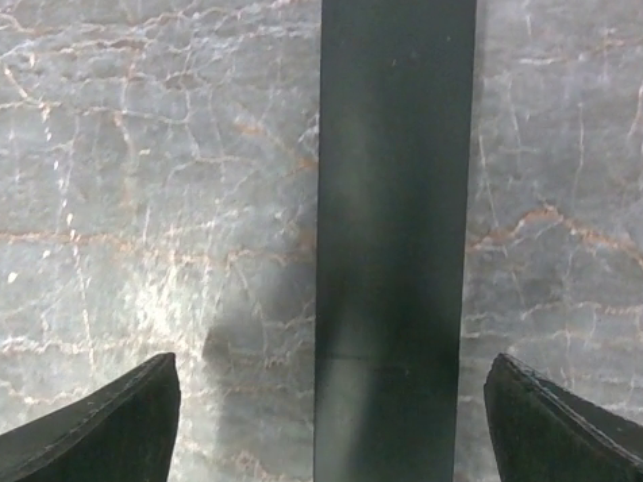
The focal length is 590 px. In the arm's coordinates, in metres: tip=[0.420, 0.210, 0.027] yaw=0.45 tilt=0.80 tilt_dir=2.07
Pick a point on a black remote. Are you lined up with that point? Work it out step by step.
Black remote: pixel (393, 243)
Spot straight below the gripper: (334, 357)
Error right in the picture ≈ 0.016 m
Error up in the picture ≈ 0.031 m
Picture right, in the arm's axes = (cos(yaw), sin(yaw)) = (cos(0.45), sin(0.45)) = (0.900, 0.435)
Picture up, in the arm's axes = (-sin(yaw), cos(yaw)) = (-0.435, 0.900)
Move = error right × picture right + error up × picture up = 0.016 × (0.900, 0.435) + 0.031 × (-0.435, 0.900) = (0.001, 0.035) m
Target = tip + move = (0.420, 0.210) + (0.001, 0.035) = (0.421, 0.245) m
Length of the move = √(0.001² + 0.035²) = 0.035 m
Lined up (within 0.02 m)? 0.035 ≥ 0.02, so no
